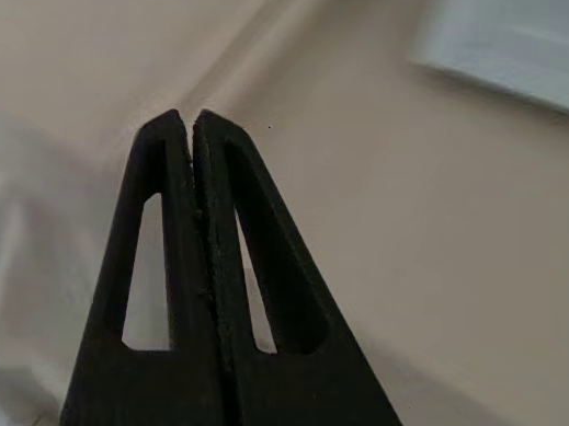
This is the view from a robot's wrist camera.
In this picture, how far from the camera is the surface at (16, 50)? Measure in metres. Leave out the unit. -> 0.368
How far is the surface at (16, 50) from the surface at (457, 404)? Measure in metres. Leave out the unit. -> 0.275
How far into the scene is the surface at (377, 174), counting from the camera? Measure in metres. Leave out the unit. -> 0.354
